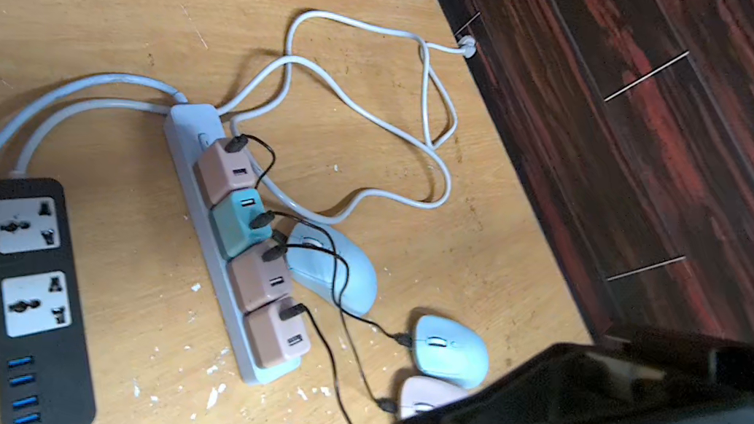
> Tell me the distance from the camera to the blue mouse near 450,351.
Estimated at 50.1cm.
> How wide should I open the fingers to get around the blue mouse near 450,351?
Best guess: 5.6cm.
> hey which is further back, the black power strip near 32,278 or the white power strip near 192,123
The white power strip is the farther one.
